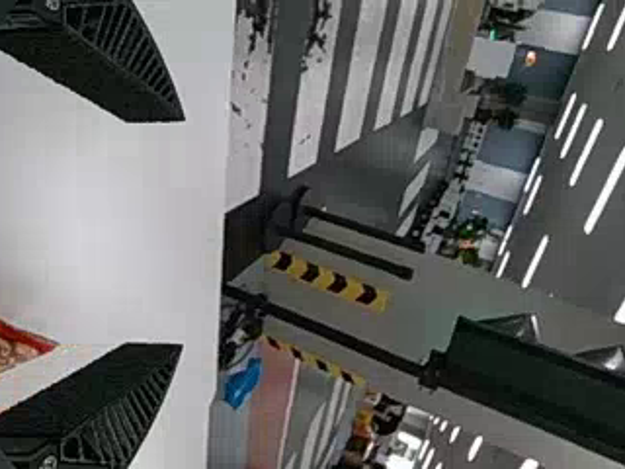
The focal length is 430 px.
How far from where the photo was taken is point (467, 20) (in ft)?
20.306

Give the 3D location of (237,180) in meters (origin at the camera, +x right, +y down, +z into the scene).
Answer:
(-0.363, -0.262, 2.084)

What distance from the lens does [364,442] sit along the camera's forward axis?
35.310 feet

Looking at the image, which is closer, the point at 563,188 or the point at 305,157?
the point at 305,157

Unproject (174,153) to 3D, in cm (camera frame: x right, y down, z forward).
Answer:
(-15.4, -9.1, 48.3)

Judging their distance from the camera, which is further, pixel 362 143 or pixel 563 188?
pixel 563 188

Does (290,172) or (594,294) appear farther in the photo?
(594,294)

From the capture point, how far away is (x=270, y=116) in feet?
7.131

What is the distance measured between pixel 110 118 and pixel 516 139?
1499.6 centimetres

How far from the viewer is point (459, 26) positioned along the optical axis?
6009mm

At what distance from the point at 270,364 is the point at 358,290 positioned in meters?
1.422

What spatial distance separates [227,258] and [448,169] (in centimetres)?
1190.6

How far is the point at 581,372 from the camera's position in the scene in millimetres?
1453

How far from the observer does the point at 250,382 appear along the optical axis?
9.532 ft

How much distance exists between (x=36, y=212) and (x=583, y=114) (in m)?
10.703

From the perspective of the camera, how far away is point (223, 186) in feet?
1.934

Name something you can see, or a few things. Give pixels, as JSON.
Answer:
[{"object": "orange bag", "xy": [8, 356]}]

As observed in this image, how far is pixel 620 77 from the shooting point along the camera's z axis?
6.773 metres
